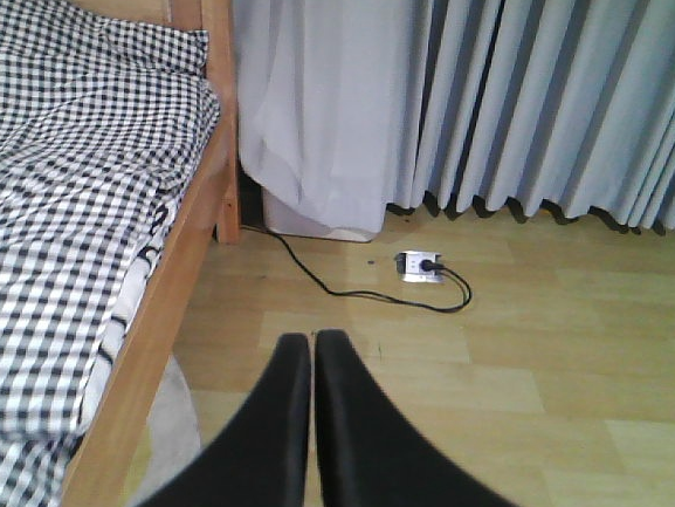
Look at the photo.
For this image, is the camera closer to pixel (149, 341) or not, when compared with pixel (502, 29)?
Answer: yes
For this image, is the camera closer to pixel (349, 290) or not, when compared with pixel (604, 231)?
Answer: yes
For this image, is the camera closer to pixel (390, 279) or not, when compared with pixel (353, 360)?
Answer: no
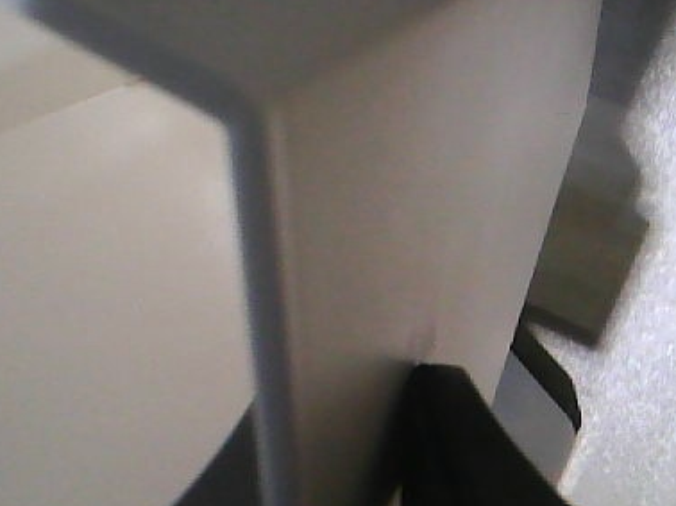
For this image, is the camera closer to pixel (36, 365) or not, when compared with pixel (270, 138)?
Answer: no
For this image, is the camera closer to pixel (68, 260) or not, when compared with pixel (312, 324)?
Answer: no
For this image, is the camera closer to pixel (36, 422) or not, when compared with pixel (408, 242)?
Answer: no
